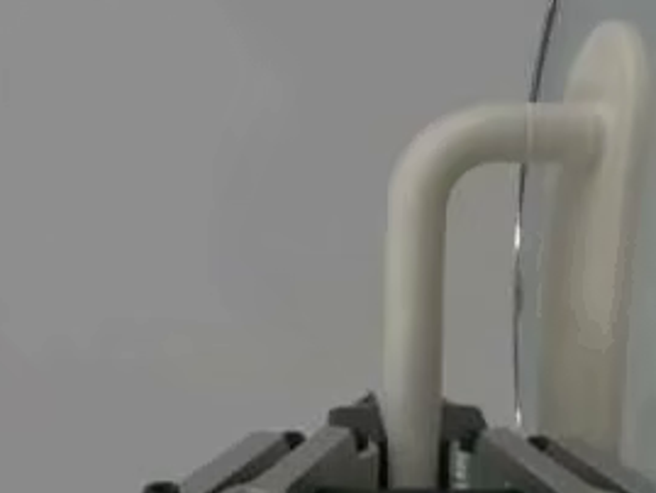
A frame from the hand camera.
Query: Find the depth of pixel (186, 452). Tell me briefly.
Result: The z-distance from the camera to pixel (186, 452) is 58.1 centimeters.
Query: Tell me how far into the scene pixel (42, 460) sits, measured from the camera. Tell me briefly.
Result: The range from the camera to pixel (42, 460) is 59.3 centimeters.
Query: Distance of pixel (71, 42) from the lens? Tell me briefly.
Result: The depth of pixel (71, 42) is 52.1 centimeters.
Query: What's the z-distance of pixel (323, 93) from the camera? Tell me briefly.
Result: The distance from the camera to pixel (323, 93) is 51.7 centimeters.
Query: At what distance from the camera does pixel (210, 71) appear? Use a full sentence.
Result: From the look of it, pixel (210, 71) is 51.9 centimeters from the camera.
